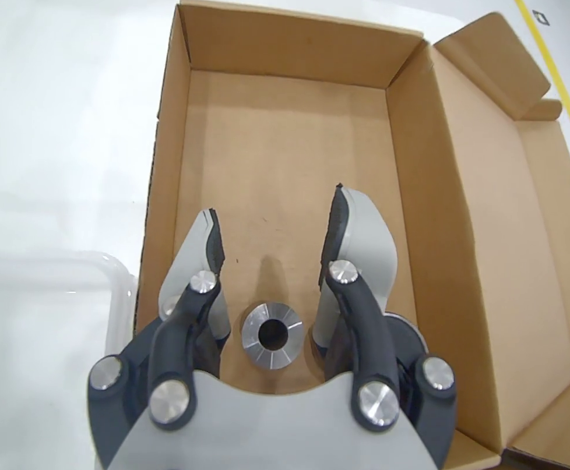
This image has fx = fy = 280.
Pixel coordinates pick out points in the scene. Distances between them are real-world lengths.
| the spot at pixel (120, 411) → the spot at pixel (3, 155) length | 27.1 cm |
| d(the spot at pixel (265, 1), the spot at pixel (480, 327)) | 37.7 cm |
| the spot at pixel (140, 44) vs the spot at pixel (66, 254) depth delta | 4.6 cm |
